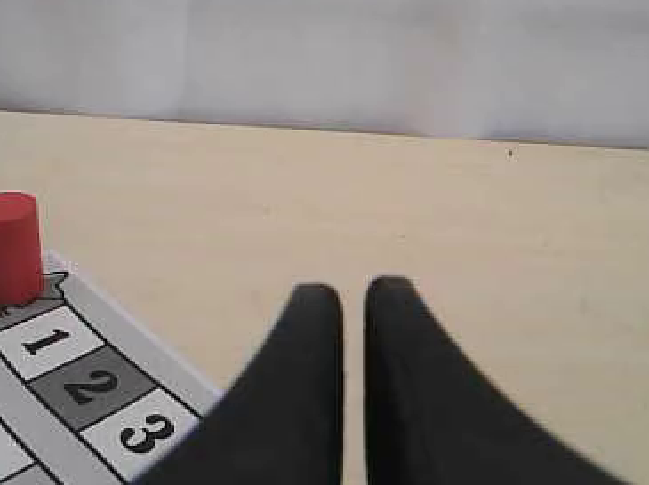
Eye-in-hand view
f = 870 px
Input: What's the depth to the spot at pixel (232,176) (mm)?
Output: 650mm.
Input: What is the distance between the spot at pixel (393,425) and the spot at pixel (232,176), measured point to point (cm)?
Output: Straight line: 57.1cm.
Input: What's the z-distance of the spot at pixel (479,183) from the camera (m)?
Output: It's roughly 0.661m from the lens.
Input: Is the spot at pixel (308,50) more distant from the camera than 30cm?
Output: yes
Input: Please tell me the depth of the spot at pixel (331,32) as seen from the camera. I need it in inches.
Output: 27.3in.
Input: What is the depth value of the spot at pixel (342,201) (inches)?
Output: The camera is 24.6in from the spot at pixel (342,201).
